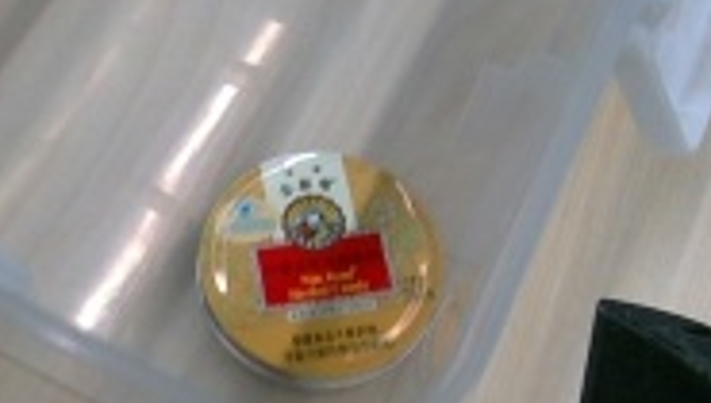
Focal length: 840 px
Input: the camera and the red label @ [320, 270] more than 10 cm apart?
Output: yes
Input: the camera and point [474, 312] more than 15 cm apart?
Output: yes
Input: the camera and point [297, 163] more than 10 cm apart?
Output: yes
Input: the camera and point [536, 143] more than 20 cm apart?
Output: yes
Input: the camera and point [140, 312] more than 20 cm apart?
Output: yes
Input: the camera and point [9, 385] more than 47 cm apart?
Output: no
